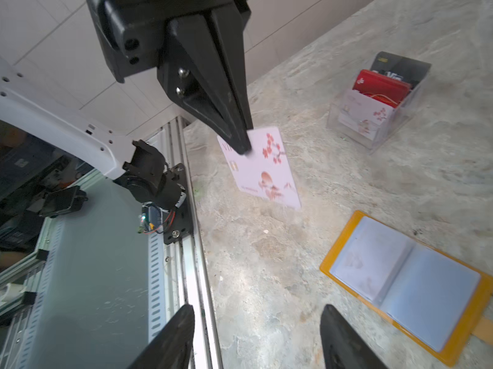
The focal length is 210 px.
Prompt: What is the projected distance from the fingertips to the metal rail located at column 191, row 255 along the approach direction (centimetres)?
Response: 25.9 centimetres.

Prompt: Which direction, left or right, aligns the end effector with the metal rail located at column 191, row 255?
Response: Left.

